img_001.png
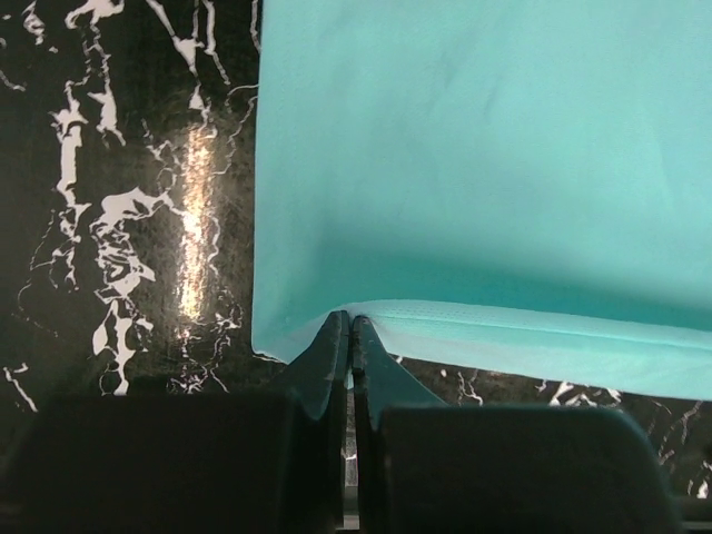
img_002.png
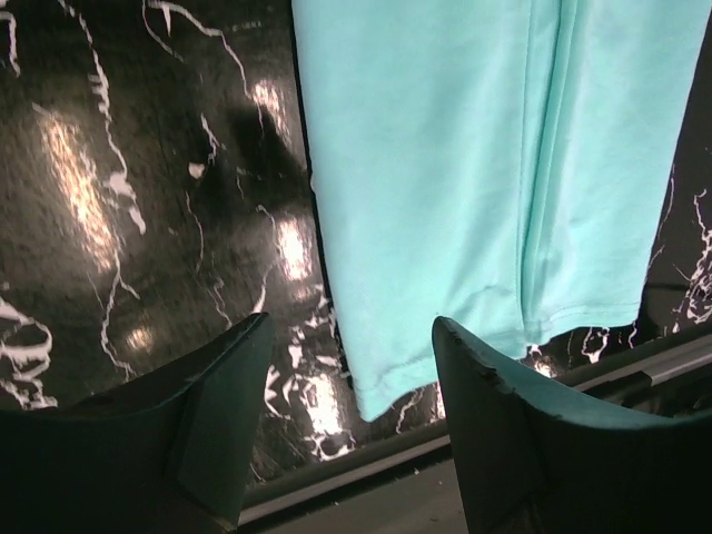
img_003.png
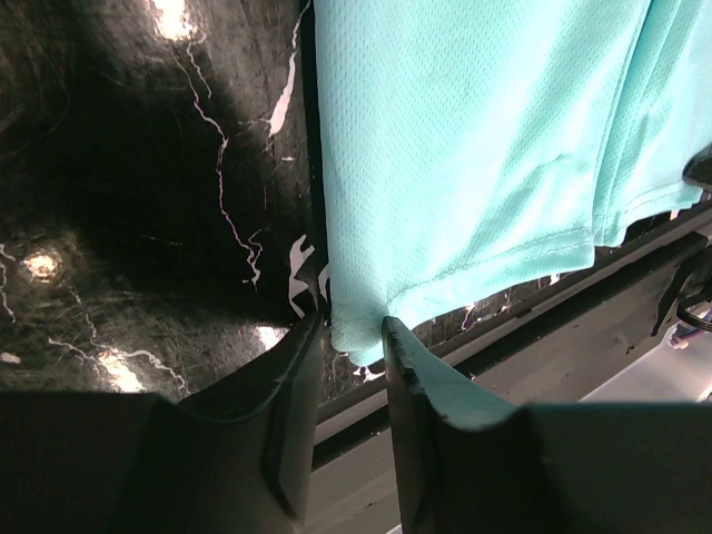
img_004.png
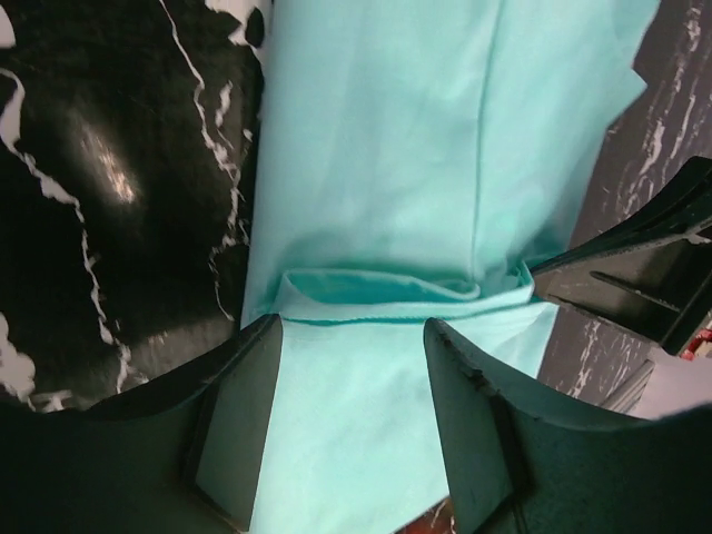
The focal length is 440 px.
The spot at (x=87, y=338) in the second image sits 7.8 inches from the camera.
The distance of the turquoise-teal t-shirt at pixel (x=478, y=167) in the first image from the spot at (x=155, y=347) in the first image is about 7.0 inches.
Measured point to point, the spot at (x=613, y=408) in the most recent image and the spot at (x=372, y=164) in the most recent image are 25.7 inches apart.
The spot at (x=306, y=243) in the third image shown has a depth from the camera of 5.2 inches.
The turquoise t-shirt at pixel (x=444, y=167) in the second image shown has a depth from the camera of 8.4 inches.
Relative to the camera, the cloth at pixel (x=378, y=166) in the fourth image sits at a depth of 6.5 inches.
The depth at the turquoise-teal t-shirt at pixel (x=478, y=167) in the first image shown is 7.8 inches.
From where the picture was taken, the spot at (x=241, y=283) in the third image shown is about 5.0 inches away.
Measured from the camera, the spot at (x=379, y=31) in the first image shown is 7.1 inches away.
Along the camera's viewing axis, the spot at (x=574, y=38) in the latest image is 8.2 inches out.
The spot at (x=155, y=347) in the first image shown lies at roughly 8.4 inches from the camera.
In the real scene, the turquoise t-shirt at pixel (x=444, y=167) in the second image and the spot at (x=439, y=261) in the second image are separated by 2.1 inches, point to point.
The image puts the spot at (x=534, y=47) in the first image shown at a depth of 7.4 inches.
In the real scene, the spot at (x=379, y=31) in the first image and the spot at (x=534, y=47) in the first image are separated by 2.7 inches, point to point.
